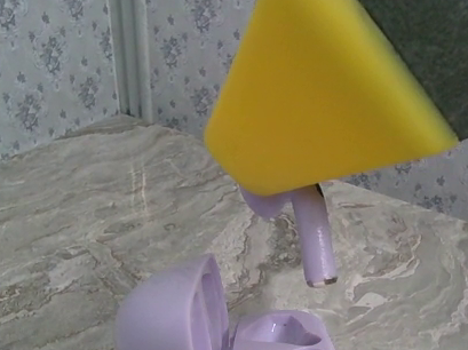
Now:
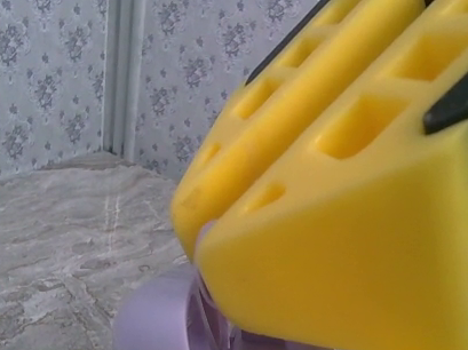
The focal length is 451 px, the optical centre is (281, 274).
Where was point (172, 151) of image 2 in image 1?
[190, 106]
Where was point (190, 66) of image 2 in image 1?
[198, 8]
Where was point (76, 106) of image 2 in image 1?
[85, 69]
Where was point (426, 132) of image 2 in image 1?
out of view
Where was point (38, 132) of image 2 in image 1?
[50, 100]
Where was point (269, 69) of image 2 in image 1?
out of view
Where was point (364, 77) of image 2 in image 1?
out of view
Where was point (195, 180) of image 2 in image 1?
moved
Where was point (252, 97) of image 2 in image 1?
out of view
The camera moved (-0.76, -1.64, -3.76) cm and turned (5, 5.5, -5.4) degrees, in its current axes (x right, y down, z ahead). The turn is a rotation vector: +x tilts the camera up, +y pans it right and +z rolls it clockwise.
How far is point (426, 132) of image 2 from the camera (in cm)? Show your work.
Same point in image 1: out of view, so can't triangulate
Estimated depth ≈ 4.4 cm
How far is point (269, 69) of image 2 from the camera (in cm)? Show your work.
Same point in image 1: out of view, so can't triangulate
Estimated depth ≈ 8.6 cm
